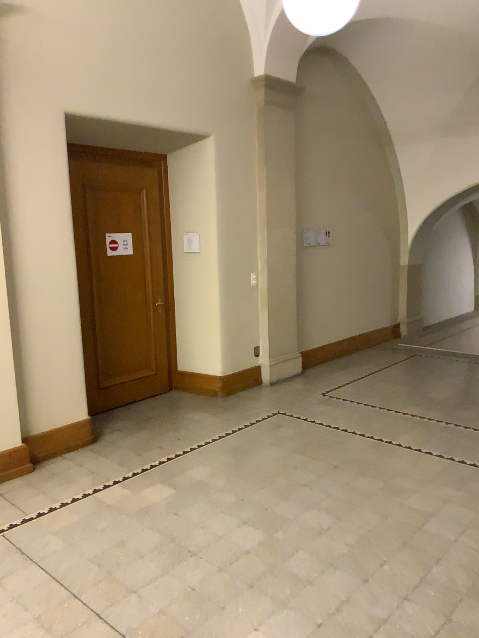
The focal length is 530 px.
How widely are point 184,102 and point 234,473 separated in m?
3.30

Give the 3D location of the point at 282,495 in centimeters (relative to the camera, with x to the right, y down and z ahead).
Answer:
(28, 119, 342)

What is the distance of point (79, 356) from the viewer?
4.38 m

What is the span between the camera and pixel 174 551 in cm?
286

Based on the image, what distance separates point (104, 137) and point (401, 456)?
3.63 meters

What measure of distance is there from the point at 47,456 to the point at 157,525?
1.39 meters

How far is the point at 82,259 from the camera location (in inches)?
191

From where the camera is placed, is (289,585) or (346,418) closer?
(289,585)

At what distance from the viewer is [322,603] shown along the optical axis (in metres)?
2.44

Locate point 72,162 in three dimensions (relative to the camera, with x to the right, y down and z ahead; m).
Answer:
(-1.48, -1.33, 4.70)

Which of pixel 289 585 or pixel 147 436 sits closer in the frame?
pixel 289 585

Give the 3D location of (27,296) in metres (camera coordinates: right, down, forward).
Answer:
(-1.57, -0.11, 3.93)

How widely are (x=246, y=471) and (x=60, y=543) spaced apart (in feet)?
4.46

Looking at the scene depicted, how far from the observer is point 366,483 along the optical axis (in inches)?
140

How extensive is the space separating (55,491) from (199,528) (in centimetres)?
112

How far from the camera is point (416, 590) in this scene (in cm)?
251

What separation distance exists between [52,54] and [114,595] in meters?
3.63

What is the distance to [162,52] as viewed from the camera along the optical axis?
468 centimetres

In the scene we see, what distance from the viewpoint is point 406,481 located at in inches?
140

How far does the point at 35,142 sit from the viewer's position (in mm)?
3865
